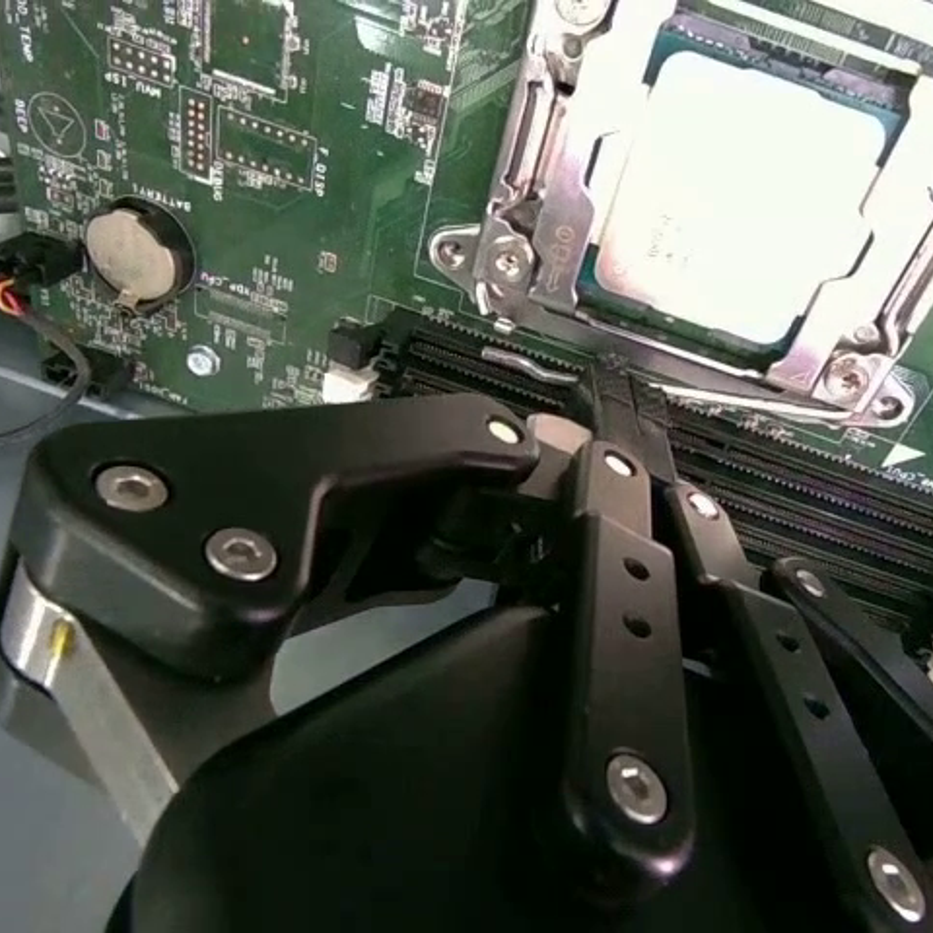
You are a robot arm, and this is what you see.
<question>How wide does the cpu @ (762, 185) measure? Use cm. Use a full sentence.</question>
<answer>The physical width of the cpu @ (762, 185) comes out to 4.4 cm.</answer>
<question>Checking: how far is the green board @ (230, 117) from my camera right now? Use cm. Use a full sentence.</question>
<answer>The estimated depth of the green board @ (230, 117) from the camera is 14.8 cm.</answer>
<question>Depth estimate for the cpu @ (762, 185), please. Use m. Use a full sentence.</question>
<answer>In camera coordinates, the cpu @ (762, 185) has a depth of 0.131 m.</answer>
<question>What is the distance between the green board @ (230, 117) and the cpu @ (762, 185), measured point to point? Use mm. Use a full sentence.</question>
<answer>The 3D distance between the green board @ (230, 117) and the cpu @ (762, 185) comes to 102 mm.</answer>
